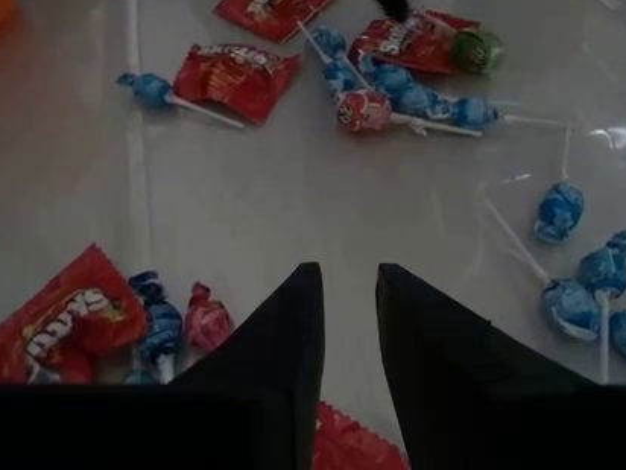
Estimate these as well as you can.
1. Does moving the small red candy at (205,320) to where the red packet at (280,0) is mean moving it farther from the camera or closer to the camera?
farther
2. which side of the image does the red packet need to move toward to line up with the gripper?
right
3. If the gripper wants to line up with the small red candy, which way should it move laterally?
left
4. Up or down in the image: which way must the small red candy move to reach the red packet?
up
